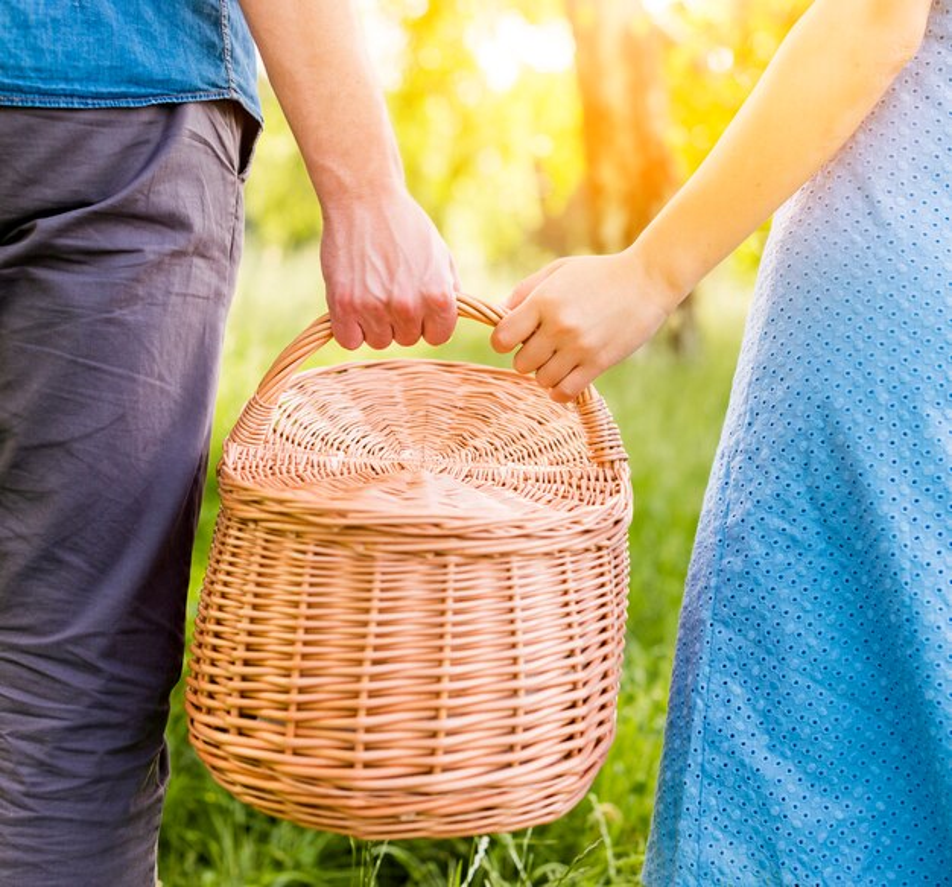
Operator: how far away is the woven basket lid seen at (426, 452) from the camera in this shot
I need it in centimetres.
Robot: 143.7 centimetres from the camera.
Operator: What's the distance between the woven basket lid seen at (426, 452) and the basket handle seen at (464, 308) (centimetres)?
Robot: approx 18.1 centimetres
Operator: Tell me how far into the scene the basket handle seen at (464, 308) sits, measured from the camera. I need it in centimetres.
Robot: About 129.5 centimetres.
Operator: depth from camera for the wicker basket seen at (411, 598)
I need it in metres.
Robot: About 1.164 metres from the camera.
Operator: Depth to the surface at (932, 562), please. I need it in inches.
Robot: 46.5 inches, roughly.
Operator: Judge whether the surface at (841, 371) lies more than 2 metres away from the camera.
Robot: no
